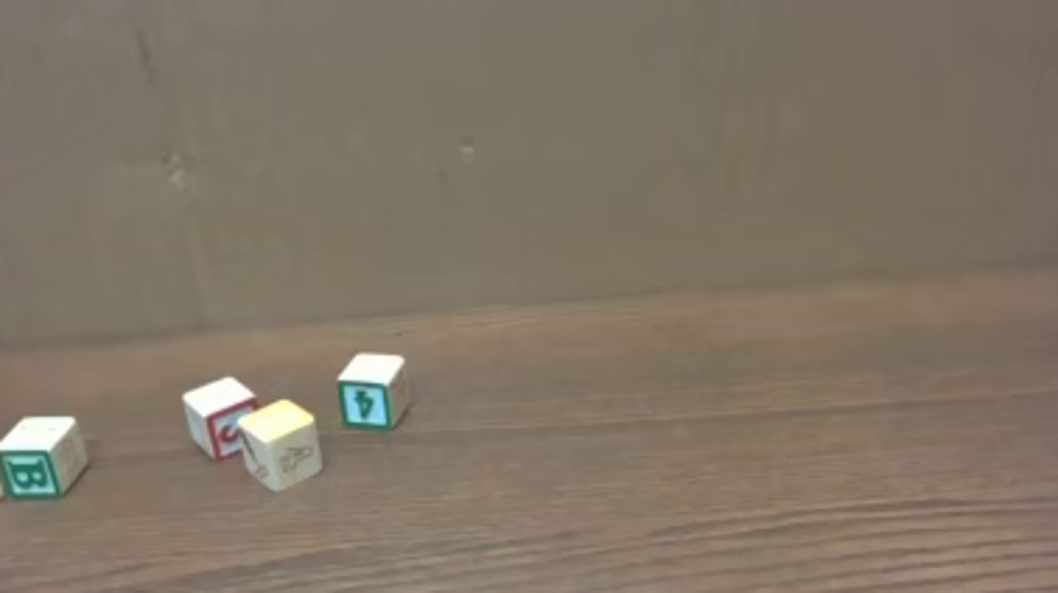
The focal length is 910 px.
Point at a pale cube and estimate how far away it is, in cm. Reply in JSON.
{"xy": [284, 454], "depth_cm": 45.0}
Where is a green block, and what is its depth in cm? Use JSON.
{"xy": [29, 468], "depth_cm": 45.9}
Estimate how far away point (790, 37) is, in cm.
56.5
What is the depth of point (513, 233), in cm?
61.8
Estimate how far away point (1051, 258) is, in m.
0.635
